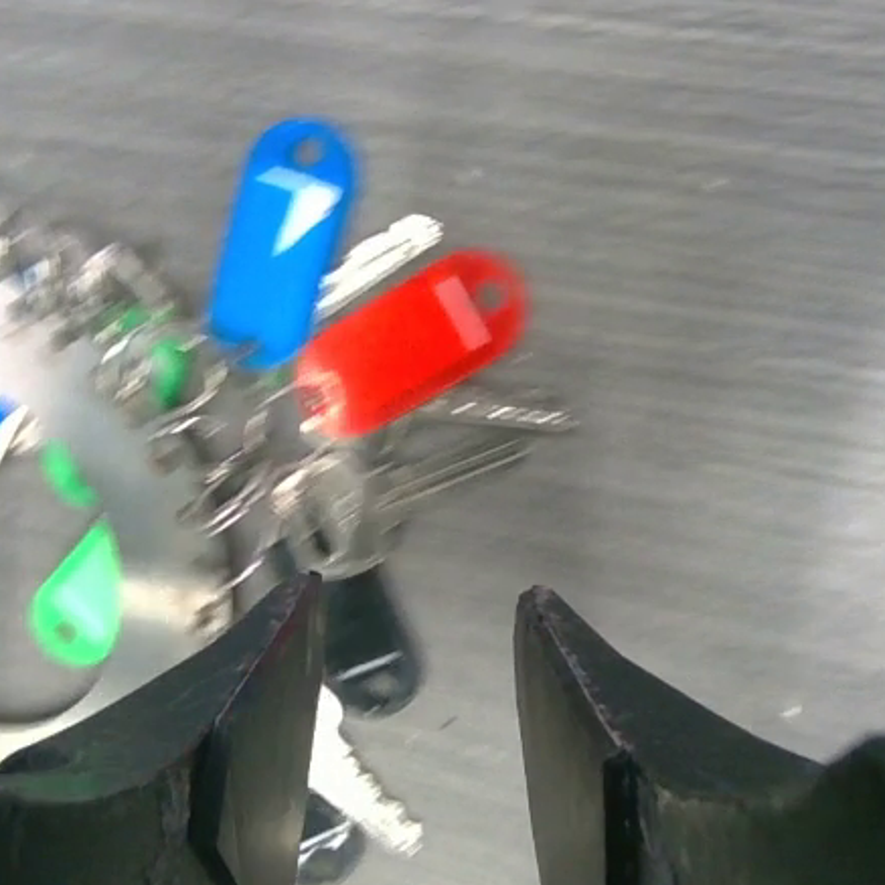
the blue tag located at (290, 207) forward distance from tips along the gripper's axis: 69 mm
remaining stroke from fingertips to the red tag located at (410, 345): 48 mm
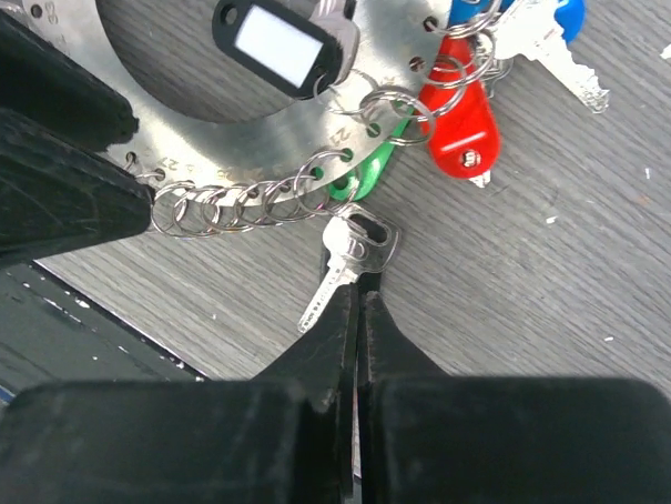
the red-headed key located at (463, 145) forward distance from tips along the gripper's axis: 37 mm
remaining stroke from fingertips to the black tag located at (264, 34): 60 mm
